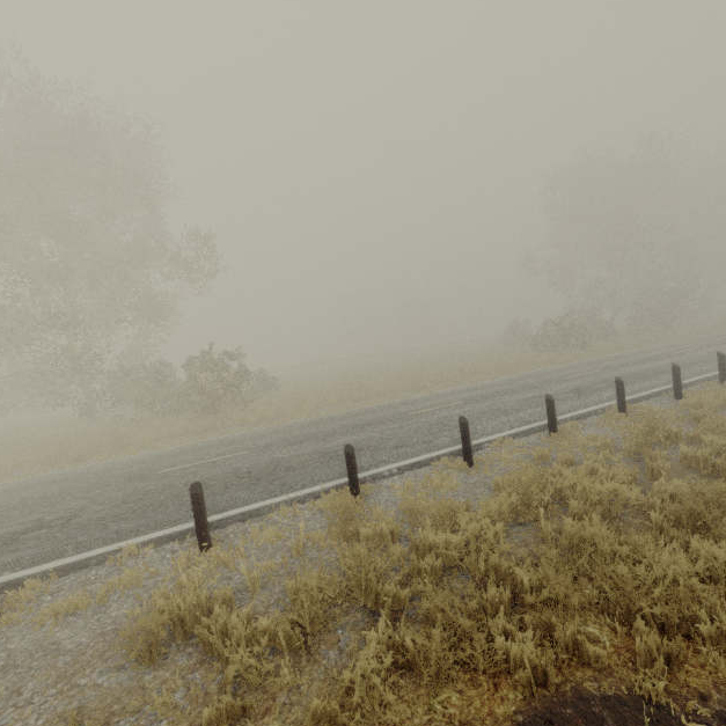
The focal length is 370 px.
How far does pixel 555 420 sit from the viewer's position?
8.66 metres

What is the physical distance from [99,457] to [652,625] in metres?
15.6

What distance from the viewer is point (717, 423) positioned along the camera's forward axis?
725 cm

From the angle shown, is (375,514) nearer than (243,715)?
No

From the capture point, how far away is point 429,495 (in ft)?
21.8

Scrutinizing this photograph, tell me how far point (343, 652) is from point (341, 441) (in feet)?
21.3

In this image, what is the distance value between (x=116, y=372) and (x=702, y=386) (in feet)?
80.6

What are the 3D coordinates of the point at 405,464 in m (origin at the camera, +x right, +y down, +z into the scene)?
(0.92, 2.21, 7.98)

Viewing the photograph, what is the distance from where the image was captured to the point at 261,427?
1436cm

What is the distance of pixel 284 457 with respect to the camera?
9266mm

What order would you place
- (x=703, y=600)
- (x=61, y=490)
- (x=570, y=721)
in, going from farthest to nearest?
(x=61, y=490) → (x=703, y=600) → (x=570, y=721)

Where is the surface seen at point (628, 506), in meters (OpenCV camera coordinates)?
(3.68, 2.00, 5.13)

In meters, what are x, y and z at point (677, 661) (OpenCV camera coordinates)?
(2.63, 2.50, 3.09)

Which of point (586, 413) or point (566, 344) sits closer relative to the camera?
point (586, 413)

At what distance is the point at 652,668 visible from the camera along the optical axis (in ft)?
10.3

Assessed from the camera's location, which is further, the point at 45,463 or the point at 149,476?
the point at 45,463

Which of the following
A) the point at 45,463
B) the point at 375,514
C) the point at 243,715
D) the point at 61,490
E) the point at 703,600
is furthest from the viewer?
the point at 45,463

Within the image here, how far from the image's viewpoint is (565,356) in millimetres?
24205

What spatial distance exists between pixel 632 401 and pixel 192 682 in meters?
12.2

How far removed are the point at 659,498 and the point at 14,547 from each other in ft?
33.7

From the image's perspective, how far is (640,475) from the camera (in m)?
6.36

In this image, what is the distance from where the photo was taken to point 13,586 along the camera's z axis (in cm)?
533
